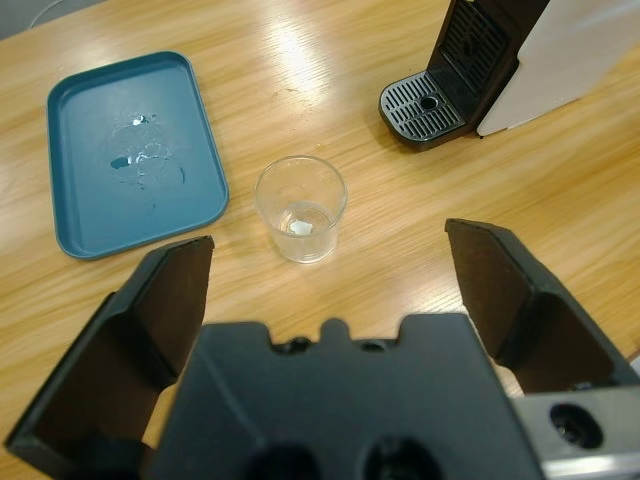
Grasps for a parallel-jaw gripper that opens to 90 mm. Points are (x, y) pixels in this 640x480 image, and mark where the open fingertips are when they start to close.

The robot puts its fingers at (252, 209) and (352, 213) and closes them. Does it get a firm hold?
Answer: Yes

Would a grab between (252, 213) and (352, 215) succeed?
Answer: Yes

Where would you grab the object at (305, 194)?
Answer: [[249, 213], [354, 204]]

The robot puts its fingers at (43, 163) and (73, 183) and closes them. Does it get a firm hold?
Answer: No

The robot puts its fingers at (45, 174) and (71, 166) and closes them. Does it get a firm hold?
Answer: Yes

